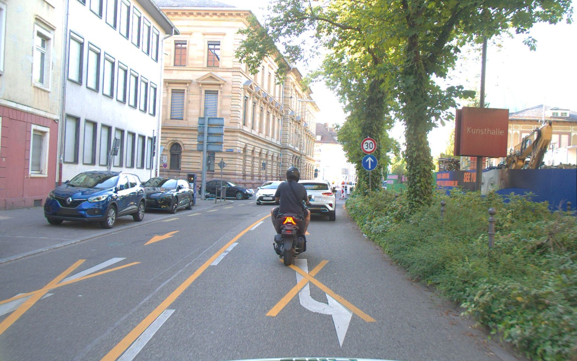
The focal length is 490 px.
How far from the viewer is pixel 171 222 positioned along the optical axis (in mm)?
17549

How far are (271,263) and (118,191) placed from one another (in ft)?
25.4

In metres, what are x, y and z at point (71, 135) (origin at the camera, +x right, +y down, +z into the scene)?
(-9.94, -1.79, 21.78)

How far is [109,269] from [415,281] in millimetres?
5048

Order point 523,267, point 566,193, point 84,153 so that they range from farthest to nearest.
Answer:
point 84,153, point 566,193, point 523,267

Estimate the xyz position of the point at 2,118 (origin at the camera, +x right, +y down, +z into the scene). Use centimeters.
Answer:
(-977, -187, 1628)

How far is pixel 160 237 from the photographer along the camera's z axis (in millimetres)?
12763

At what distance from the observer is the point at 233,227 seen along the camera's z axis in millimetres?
15340

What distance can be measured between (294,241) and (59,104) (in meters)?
16.1

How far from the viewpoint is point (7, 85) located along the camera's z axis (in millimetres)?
16549

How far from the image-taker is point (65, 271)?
800cm

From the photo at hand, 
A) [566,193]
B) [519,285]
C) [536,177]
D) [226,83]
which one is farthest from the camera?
[226,83]

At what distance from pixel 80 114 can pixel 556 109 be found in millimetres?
60307

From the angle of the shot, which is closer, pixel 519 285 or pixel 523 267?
pixel 519 285

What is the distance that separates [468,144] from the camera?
48.5 ft

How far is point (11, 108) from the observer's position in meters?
16.7

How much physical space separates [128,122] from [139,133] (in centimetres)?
193

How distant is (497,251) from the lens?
6.62 m

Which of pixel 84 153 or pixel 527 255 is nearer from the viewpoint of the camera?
pixel 527 255

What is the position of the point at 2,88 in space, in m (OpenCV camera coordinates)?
(-9.72, -2.84, 16.22)

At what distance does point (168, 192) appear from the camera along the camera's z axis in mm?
20836

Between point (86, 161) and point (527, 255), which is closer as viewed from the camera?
point (527, 255)

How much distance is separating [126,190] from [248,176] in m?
34.5
